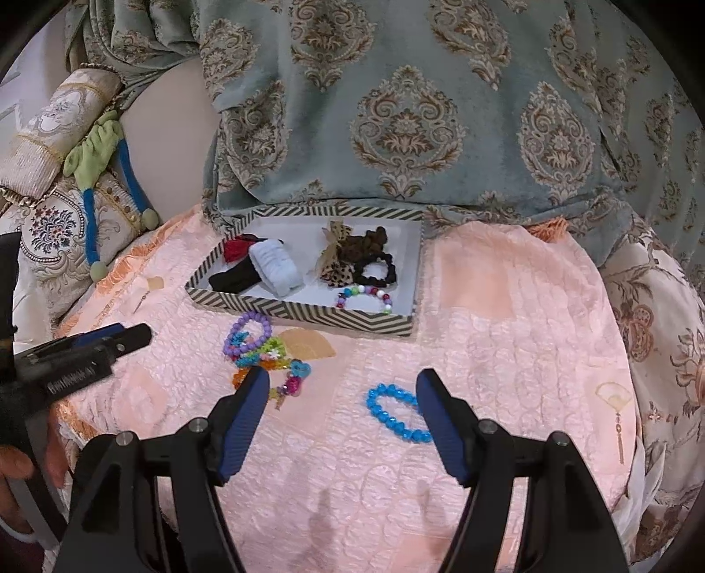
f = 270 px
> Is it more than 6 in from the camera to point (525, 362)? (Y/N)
Y
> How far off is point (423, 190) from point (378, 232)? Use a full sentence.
Measured point to point, point (378, 232) and point (423, 190) are 5.4 in apart.
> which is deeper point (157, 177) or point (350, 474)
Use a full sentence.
From the camera's viewpoint, the farther of point (157, 177) and point (350, 474) is point (157, 177).
